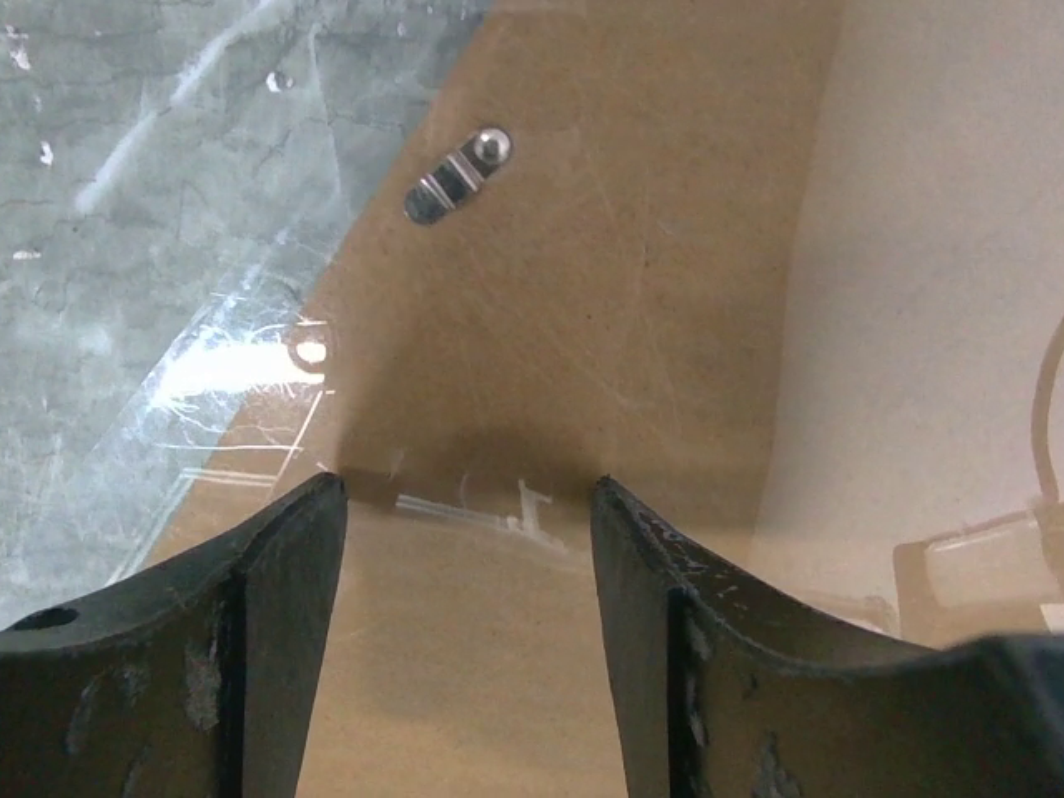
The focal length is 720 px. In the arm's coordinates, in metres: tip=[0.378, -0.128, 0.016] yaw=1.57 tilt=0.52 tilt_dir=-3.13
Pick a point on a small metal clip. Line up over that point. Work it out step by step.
Small metal clip: pixel (451, 183)
Where the gripper would land: (467, 476)
Offset right in the picture ≈ -0.002 m
Offset up in the picture ≈ 0.060 m
Picture right, in the arm's axes = (cos(yaw), sin(yaw)) = (cos(1.57), sin(1.57)) = (0.001, 1.000)
Picture up, in the arm's axes = (-sin(yaw), cos(yaw)) = (-1.000, 0.001)
Move = offset right × picture right + offset up × picture up = -0.002 × (0.001, 1.000) + 0.060 × (-1.000, 0.001) = (-0.060, -0.002) m
Goal = tip + move = (0.378, -0.128) + (-0.060, -0.002) = (0.318, -0.130) m
Length of the move = √((-0.060)² + (-0.002)²) = 0.060 m
Lined up already (within 0.02 m)? 0.060 ≥ 0.02, so no
